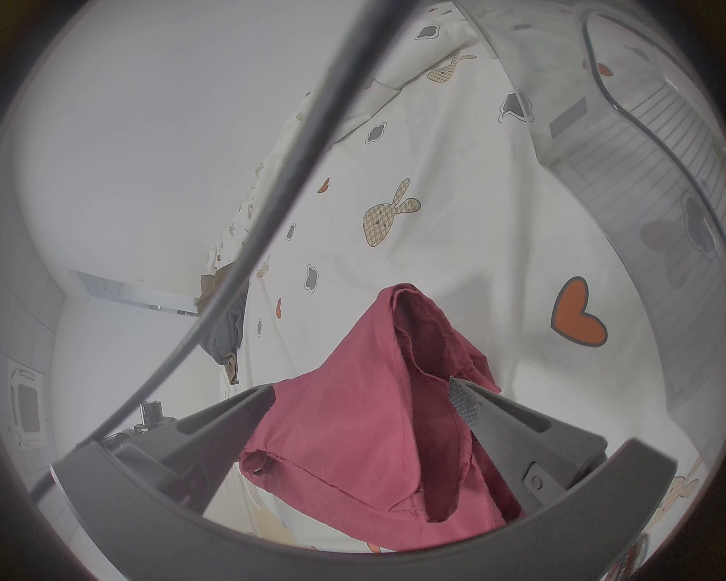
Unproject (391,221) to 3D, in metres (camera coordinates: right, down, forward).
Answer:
(0.031, -0.077, 0.208)

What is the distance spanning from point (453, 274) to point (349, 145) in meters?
0.33

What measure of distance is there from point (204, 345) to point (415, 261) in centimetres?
78.2

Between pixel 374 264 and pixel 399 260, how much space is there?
3.4cm

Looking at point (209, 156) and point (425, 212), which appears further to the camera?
point (209, 156)

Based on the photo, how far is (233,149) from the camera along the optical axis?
2.309 feet

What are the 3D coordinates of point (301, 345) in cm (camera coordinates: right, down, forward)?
(-9.6, 8.6, 29.7)

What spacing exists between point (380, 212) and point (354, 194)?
0.08 meters

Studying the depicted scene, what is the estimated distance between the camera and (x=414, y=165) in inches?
7.69

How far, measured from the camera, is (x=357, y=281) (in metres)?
0.23

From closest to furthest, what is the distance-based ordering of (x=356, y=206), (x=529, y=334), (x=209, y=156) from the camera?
1. (x=529, y=334)
2. (x=356, y=206)
3. (x=209, y=156)

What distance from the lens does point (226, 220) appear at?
1071mm

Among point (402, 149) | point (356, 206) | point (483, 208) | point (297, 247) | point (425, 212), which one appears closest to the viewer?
point (483, 208)

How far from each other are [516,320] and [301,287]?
30.7 centimetres

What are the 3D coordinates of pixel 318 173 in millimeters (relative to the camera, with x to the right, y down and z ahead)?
(-98, -261, 392)

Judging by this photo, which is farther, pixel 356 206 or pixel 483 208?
pixel 356 206

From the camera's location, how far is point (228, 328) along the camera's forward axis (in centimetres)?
58.1

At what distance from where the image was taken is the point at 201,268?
1.42m

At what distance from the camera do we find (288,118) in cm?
60.7

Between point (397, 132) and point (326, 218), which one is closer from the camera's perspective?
point (397, 132)

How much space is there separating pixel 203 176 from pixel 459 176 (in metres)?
1.22

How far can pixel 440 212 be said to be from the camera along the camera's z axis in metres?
0.16

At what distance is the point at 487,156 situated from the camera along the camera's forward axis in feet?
0.43
